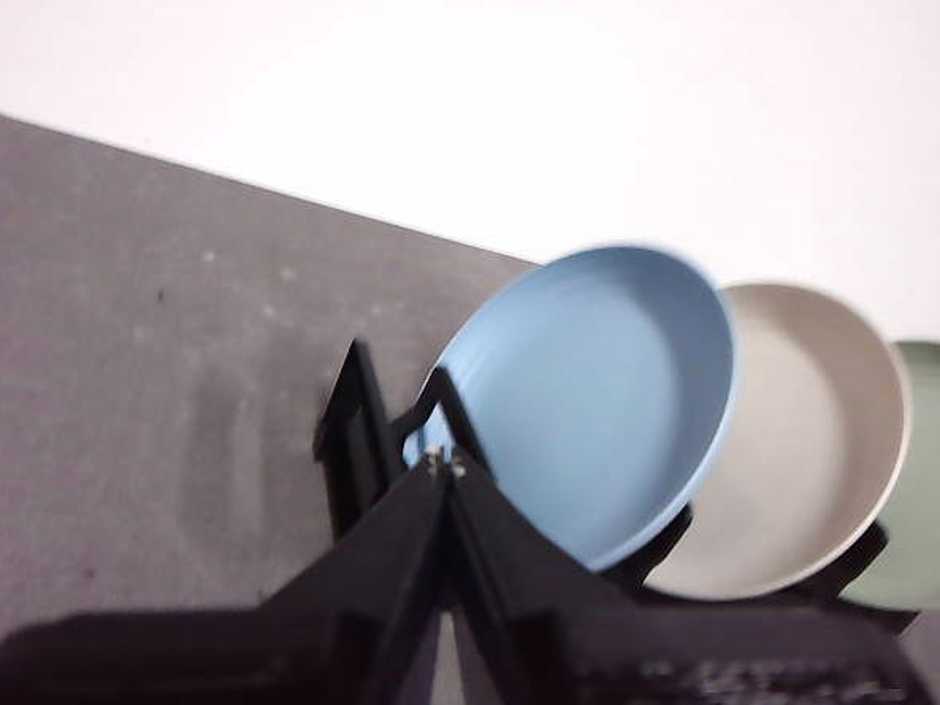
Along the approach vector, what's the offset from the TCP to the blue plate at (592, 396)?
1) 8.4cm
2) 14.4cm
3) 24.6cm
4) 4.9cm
3

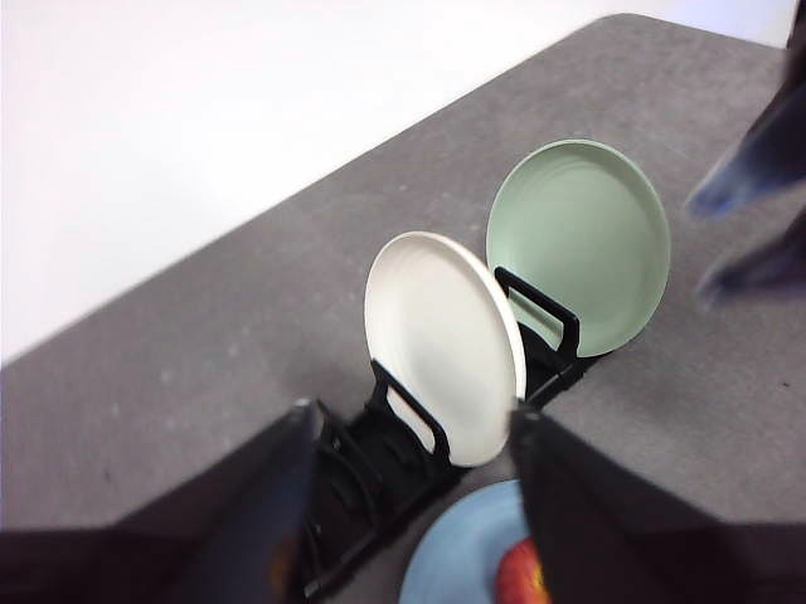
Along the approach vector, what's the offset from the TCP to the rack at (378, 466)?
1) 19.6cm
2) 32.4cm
2

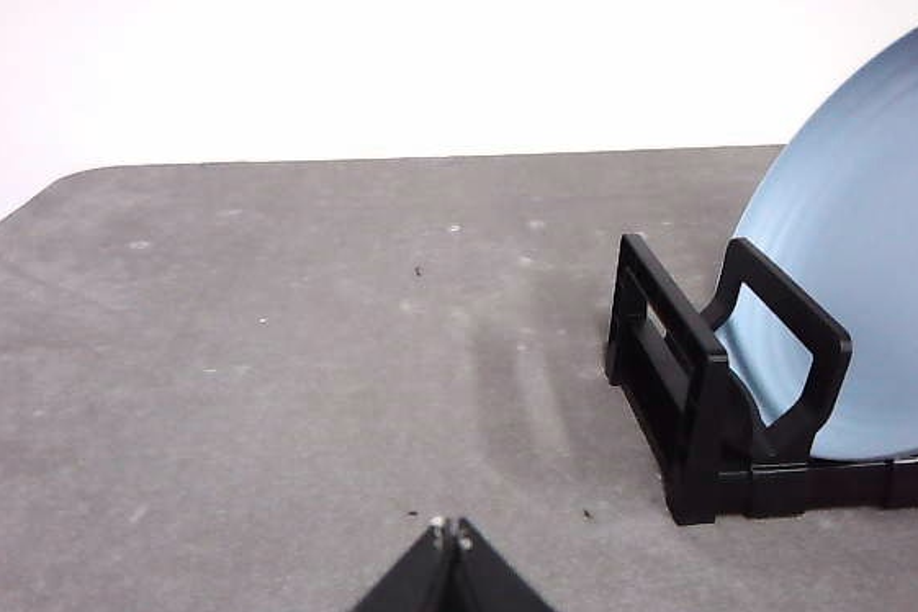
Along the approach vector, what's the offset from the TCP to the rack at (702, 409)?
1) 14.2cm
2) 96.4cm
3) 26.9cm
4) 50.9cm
1

